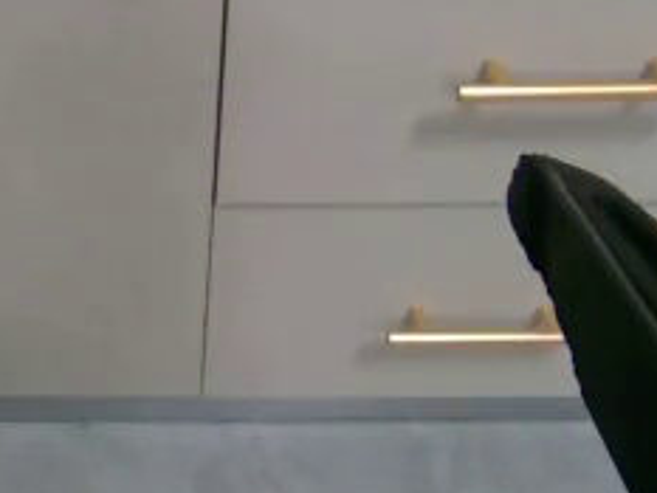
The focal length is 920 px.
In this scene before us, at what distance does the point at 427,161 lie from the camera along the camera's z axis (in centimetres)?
65.1

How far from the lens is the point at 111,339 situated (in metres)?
0.756

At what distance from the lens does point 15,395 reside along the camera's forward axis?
801 mm

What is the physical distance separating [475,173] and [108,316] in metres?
0.300

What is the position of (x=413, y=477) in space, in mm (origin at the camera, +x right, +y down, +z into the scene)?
(66, 194, 827)

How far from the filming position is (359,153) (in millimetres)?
634

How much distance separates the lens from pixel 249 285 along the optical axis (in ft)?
2.378

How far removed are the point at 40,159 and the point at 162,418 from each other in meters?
0.314

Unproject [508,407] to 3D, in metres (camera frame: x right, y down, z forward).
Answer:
(0.152, 0.141, 0.886)

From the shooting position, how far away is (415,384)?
858 millimetres

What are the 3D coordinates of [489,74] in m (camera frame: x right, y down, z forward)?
(0.094, -0.106, 0.598)

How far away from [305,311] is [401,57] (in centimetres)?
25.0

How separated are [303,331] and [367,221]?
0.435 ft

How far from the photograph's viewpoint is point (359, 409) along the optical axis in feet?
2.810

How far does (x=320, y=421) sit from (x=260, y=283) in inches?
7.11

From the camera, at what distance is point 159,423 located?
0.816 m

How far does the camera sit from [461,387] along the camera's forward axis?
2.845 ft

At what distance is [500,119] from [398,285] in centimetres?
16.9
